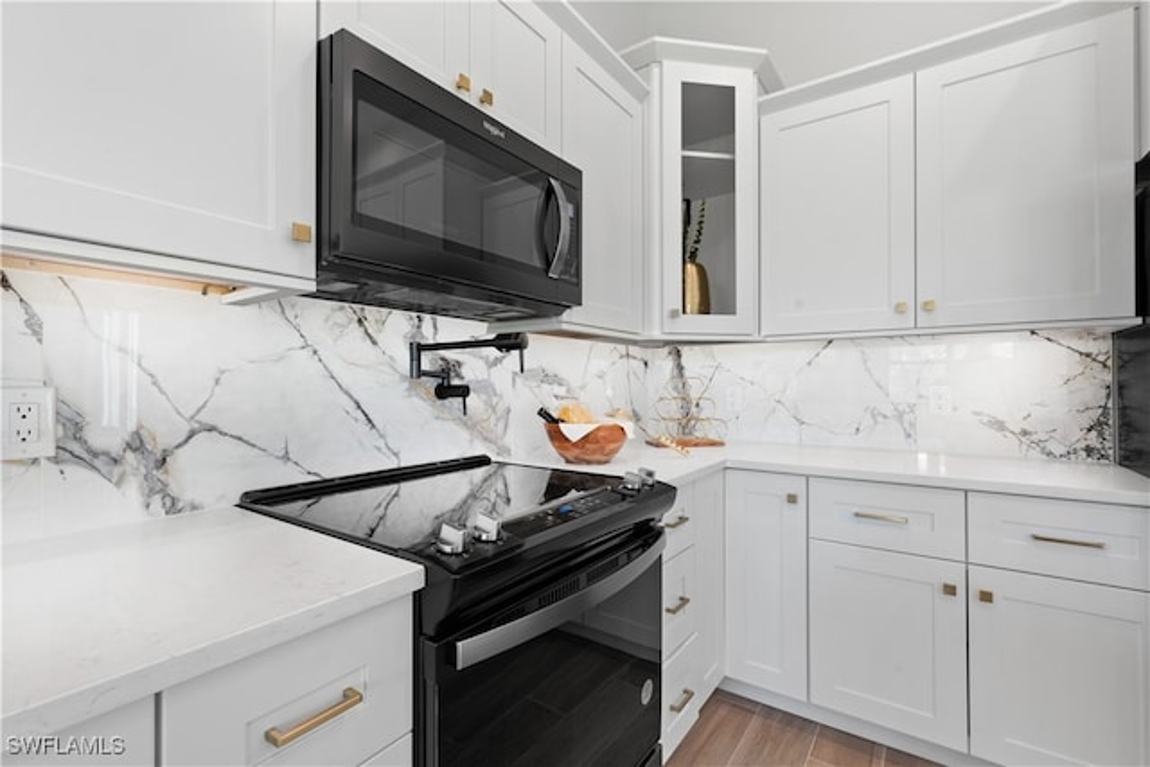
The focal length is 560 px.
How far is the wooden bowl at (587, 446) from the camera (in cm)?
181.0
